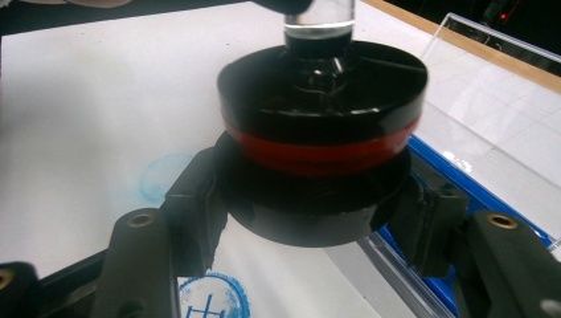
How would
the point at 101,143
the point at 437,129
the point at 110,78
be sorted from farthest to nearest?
the point at 110,78
the point at 437,129
the point at 101,143

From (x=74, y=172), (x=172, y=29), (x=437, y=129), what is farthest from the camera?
(x=172, y=29)

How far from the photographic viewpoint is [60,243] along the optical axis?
163 millimetres

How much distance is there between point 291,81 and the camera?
0.06 m

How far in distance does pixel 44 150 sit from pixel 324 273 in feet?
0.72

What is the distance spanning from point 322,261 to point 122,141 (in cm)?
17.4

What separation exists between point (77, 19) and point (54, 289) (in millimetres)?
428

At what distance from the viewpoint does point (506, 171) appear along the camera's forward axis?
22.3cm

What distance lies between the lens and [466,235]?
68mm

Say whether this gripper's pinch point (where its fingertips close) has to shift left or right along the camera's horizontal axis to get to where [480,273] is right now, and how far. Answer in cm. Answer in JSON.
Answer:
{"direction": "right", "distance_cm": 3.2}

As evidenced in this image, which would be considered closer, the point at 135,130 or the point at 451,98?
the point at 135,130

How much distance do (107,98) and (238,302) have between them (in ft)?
0.71

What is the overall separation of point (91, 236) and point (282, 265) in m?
0.11

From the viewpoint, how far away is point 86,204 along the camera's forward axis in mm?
182

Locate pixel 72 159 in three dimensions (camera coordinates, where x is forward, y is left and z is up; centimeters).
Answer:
(20.7, 15.1, -0.1)

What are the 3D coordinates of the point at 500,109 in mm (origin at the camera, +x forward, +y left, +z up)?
(284, -220, 49)

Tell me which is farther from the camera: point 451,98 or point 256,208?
point 451,98

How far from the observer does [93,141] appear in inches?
8.70

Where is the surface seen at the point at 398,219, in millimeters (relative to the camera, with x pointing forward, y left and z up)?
(85, -35, -18)

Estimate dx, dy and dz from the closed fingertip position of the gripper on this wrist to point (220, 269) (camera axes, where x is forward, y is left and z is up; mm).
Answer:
(45, 41, -54)

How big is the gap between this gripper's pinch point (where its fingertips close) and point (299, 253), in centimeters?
7.2

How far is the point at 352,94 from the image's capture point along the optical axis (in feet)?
0.19

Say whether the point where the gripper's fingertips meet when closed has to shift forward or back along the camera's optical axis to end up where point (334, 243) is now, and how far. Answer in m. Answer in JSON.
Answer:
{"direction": "back", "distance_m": 0.039}

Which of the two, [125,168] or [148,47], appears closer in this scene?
[125,168]

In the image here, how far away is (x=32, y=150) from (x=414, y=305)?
27.4cm

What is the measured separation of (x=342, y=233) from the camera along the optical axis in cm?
7.1

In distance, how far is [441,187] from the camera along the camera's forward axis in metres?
0.07
